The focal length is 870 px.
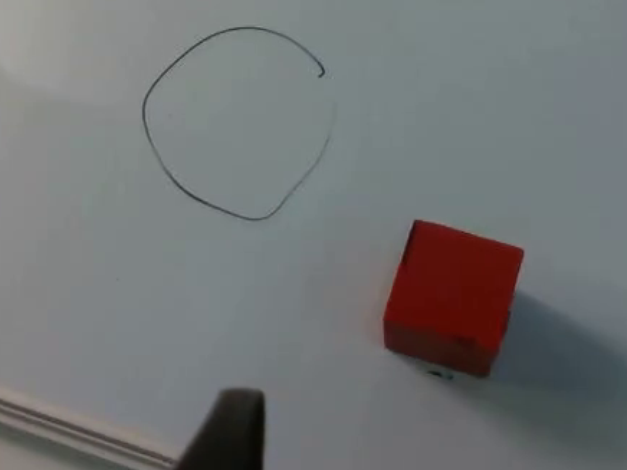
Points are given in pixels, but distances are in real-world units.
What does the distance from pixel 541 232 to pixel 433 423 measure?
0.11m

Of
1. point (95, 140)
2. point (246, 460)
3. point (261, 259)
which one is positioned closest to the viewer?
point (246, 460)

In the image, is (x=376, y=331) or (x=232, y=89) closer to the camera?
(x=376, y=331)

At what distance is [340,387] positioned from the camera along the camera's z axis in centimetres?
41.2

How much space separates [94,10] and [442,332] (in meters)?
0.30

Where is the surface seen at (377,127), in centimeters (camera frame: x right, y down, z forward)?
(3.4, -5.8, 46.8)

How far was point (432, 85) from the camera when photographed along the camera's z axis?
0.48 metres

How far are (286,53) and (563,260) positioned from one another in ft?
0.62

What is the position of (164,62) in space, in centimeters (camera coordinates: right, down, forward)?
(-8.5, -9.9, 49.9)

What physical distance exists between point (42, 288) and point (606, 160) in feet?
0.96

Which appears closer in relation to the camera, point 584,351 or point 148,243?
point 584,351

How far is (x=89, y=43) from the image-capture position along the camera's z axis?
0.51m

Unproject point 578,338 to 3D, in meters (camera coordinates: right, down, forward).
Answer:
(0.123, 0.048, 0.411)

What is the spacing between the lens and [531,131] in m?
0.46

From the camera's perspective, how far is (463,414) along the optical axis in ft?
1.32

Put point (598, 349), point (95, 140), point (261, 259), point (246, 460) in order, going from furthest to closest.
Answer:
1. point (95, 140)
2. point (261, 259)
3. point (598, 349)
4. point (246, 460)

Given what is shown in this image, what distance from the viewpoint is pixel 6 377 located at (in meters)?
0.43

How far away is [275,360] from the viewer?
0.42 meters

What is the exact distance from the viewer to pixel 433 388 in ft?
1.33

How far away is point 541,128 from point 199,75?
7.46 inches

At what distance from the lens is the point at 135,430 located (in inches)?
16.34

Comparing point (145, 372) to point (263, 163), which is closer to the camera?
point (145, 372)

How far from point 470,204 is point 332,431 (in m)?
0.13
